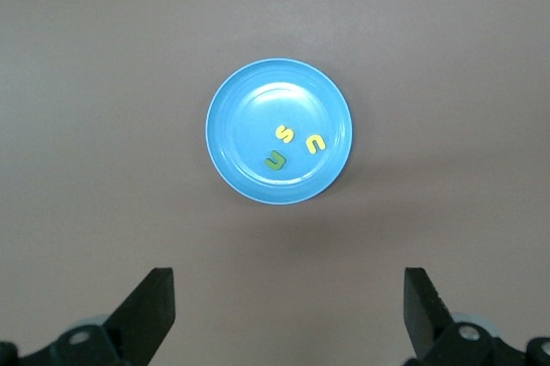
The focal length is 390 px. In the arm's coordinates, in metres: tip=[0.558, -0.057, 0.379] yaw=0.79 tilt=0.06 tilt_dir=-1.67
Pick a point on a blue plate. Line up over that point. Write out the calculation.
Blue plate: at (279, 123)
Where the gripper would land: (320, 139)
Gap right in the image ~ -0.057 m
Gap up in the image ~ 0.022 m
Image right, in the arm's axes = (cos(yaw), sin(yaw)) = (cos(0.79), sin(0.79)) = (0.704, 0.710)
Image up, in the arm's axes = (-sin(yaw), cos(yaw)) = (-0.710, 0.704)
Move = gap right * image right + gap up * image up = -0.057 * (0.704, 0.710) + 0.022 * (-0.710, 0.704) = (-0.056, -0.025) m
Target = tip + move = (0.558, -0.057) + (-0.056, -0.025) = (0.502, -0.082) m
Length of the move = sqrt((-0.056)**2 + (-0.025)**2) = 0.061 m
Lined up already (within 0.02 m)? 0.061 >= 0.02, so no
